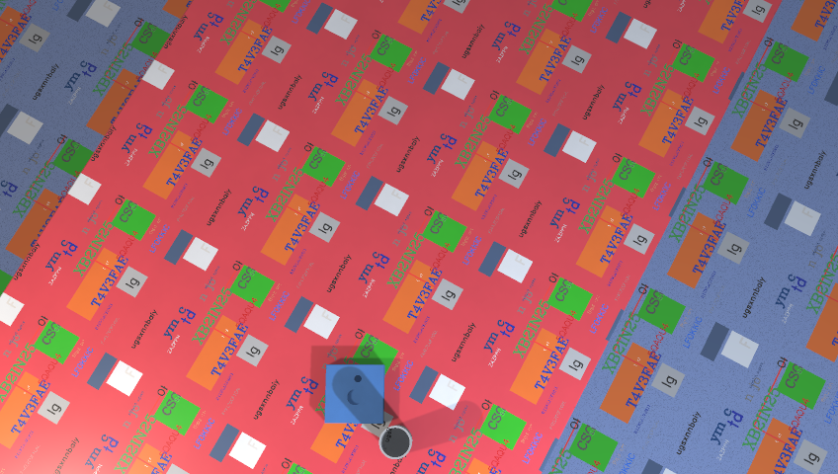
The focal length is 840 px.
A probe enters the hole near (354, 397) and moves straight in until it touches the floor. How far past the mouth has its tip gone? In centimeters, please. around 0.4 cm
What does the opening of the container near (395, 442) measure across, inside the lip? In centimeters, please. around 3.2 cm
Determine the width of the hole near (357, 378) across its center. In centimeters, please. around 0.9 cm
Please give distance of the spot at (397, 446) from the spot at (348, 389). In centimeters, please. around 8.8 cm
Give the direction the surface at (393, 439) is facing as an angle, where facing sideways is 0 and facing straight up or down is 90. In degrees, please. around 90 degrees
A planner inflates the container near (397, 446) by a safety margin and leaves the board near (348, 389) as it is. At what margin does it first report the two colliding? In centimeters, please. around 0.8 cm
